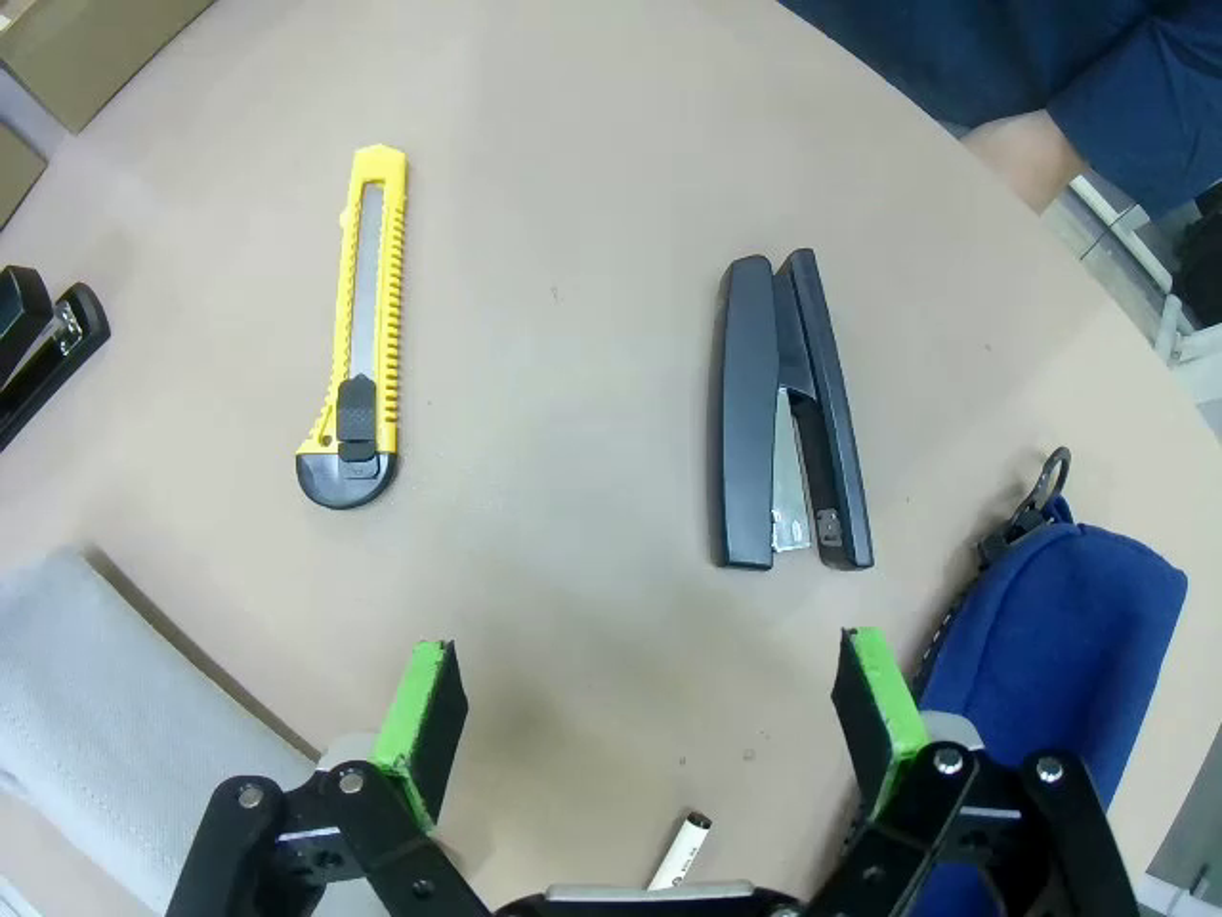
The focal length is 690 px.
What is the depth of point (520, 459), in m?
0.250
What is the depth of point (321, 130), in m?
0.255
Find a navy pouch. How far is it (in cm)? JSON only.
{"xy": [1051, 633], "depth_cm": 22.6}
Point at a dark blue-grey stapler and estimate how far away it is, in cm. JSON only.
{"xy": [787, 419], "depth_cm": 23.9}
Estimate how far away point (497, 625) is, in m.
0.242
